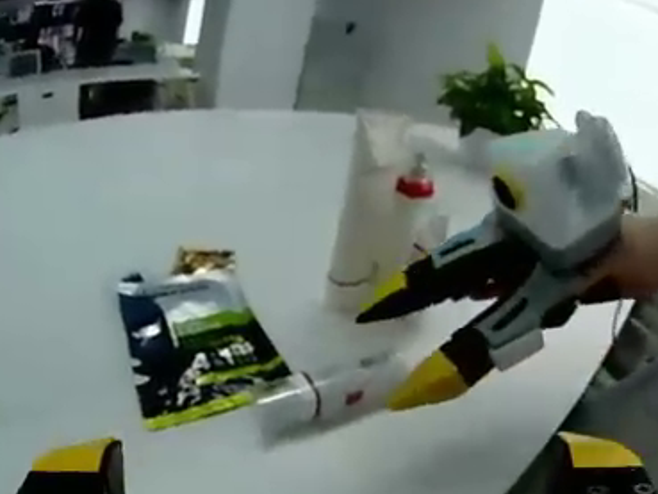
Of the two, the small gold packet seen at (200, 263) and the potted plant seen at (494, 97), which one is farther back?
It would be the potted plant.
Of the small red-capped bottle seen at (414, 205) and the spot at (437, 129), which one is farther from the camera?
My answer is the spot at (437, 129).
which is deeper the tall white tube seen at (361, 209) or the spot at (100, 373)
The tall white tube seen at (361, 209) is deeper.
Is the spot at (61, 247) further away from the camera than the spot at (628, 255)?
yes
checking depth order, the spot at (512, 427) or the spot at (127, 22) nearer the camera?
Going with the spot at (512, 427).
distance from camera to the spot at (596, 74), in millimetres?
Close to 1721 millimeters.
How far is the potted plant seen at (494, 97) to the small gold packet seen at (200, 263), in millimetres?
They're about 968 millimeters apart.
